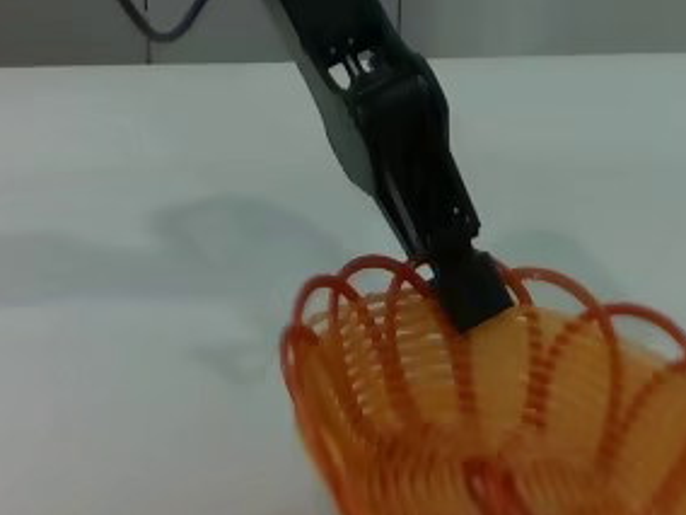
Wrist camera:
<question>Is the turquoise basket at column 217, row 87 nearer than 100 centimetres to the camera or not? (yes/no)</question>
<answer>This image doesn't seem to have a turquoise basket in it.</answer>
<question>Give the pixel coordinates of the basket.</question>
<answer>column 571, row 513</answer>
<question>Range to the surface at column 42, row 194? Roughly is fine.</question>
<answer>It's roughly 66 centimetres from the lens.</answer>
